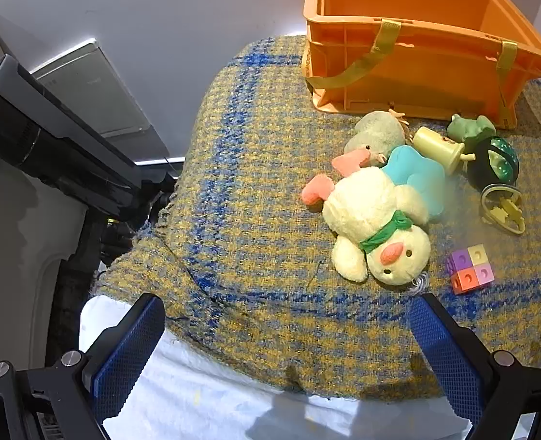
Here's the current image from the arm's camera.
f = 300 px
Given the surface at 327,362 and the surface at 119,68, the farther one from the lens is the surface at 119,68.
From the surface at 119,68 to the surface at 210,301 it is 527 millimetres.
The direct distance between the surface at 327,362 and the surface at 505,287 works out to 199 millimetres.
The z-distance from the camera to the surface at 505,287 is 231 millimetres.
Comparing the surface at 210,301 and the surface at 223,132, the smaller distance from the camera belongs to the surface at 210,301.
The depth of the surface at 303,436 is 182 millimetres.
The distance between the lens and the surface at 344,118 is 334 millimetres.
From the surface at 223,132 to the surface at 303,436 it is 337 millimetres.
